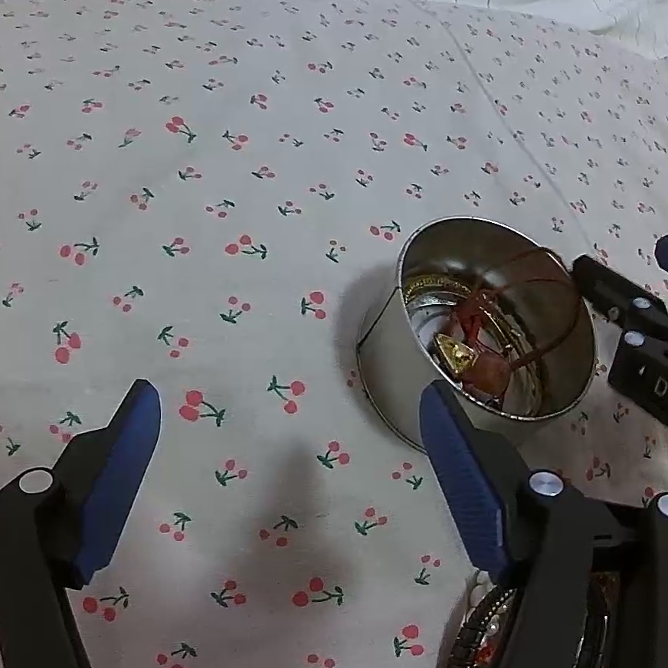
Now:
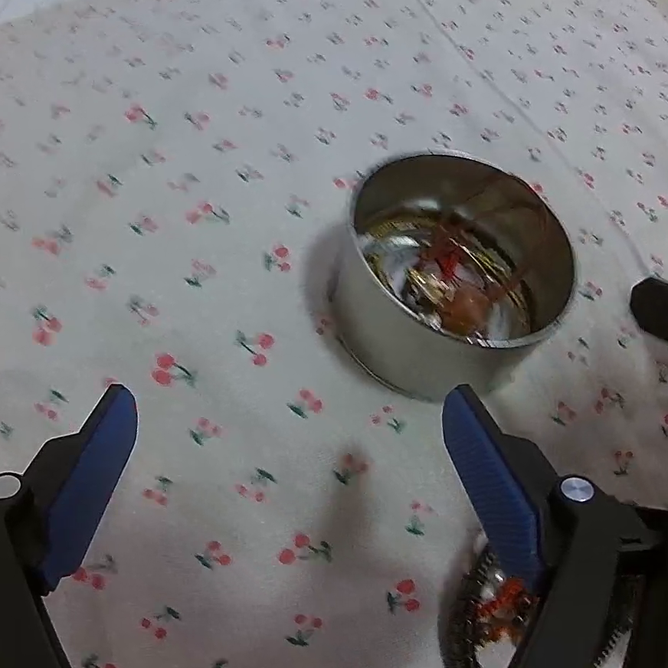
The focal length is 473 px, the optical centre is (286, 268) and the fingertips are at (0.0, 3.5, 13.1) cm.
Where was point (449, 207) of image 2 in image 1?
[474, 269]
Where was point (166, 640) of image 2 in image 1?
out of view
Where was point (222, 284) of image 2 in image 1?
[255, 323]
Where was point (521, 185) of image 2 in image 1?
[552, 262]
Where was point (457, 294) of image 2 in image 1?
[479, 359]
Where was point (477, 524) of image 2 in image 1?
[473, 572]
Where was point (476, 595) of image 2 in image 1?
[475, 643]
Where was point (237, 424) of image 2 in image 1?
[262, 469]
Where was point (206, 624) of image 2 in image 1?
[222, 662]
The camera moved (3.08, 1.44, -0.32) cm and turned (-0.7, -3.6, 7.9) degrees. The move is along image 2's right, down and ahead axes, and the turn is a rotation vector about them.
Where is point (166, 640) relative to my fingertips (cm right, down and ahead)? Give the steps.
Match in image 1: out of view, so can't triangulate
Estimated depth ≈ 11.8 cm
Right of the camera ≈ -4.0 cm
Down from the camera ≈ 12.4 cm
From the fingertips = (right, down, depth) - fingertips = (-4.0, 12.4, 11.8) - (0.0, 3.5, 13.1) = (-4.0, 8.9, -1.3) cm
Between the fingers? no
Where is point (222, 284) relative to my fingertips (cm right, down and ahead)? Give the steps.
Match in image 1: (255, 323)
Lens distortion: small
Without the rotation = (255, 323) rotated by (0.7, 3.6, -7.9) degrees = (292, 319)
Shift in x = 292 - 222 = 70 px
Pixels from centre = 292 - 286 = 6 px
Depth = (focal length * move right - pixels from centre * move ahead) / shift = (473 * 3.08 - 6 * (-0.32)) / 70 = (1456.84 - (-1.92)) / 70 = 1458.76 / 70 = 20.8 cm
Right of the camera = (x - centre x) * depth / focal length = (222 - 286) * 20.8 / 473 = -2.8 cm
Down from the camera = (y - centre y) * depth / focal length = (284 - 268) * 20.8 / 473 = 0.7 cm
From the fingertips = (right, down, depth) - fingertips = (-2.8, 0.7, 20.8) - (0.0, 3.5, 13.1) = (-2.8, -2.8, 7.7) cm
Between the fingers? no
